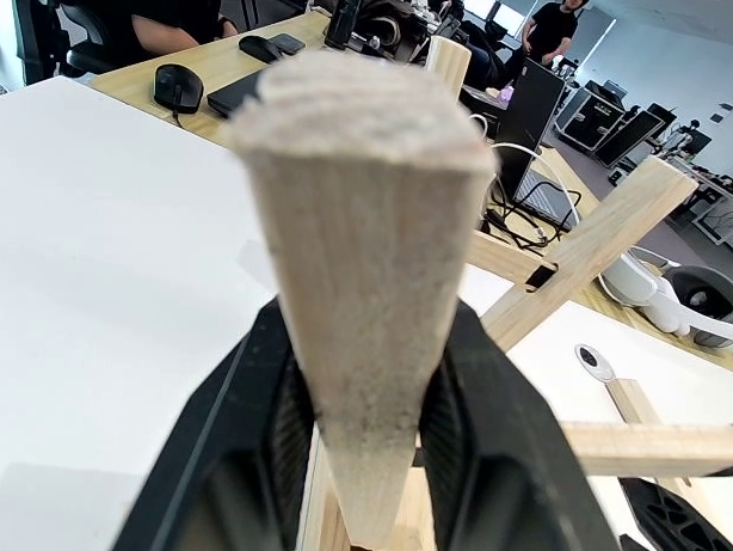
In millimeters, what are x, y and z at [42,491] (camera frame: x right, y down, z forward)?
(-160, 107, 175)

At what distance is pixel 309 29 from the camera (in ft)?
3.953

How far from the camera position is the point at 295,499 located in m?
0.064

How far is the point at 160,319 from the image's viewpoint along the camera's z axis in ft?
0.870

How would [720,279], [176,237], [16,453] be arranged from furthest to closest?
[720,279] > [176,237] > [16,453]

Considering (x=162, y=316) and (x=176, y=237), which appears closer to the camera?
(x=162, y=316)

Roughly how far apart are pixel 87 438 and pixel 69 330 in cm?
7.5

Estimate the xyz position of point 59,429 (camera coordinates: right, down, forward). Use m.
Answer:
(-0.168, 0.084, 0.196)

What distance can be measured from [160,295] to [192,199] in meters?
0.133

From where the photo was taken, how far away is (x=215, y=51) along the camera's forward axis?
2.393 feet

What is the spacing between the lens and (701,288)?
72.7 centimetres

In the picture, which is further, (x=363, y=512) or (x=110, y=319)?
(x=110, y=319)

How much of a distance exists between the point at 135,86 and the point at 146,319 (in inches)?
15.59

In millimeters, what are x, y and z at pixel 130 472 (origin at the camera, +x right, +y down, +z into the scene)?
(-128, 107, 196)

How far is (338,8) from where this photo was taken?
3.663ft

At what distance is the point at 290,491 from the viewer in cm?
6.2

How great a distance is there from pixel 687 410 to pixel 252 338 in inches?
25.25

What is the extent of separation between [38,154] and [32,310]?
0.588 feet

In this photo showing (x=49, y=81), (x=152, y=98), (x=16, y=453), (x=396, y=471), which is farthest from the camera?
(x=152, y=98)

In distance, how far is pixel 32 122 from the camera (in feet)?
1.151

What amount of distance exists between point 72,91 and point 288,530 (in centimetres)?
53.8

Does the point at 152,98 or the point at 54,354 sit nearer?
the point at 54,354

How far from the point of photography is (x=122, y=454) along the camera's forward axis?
0.200 metres
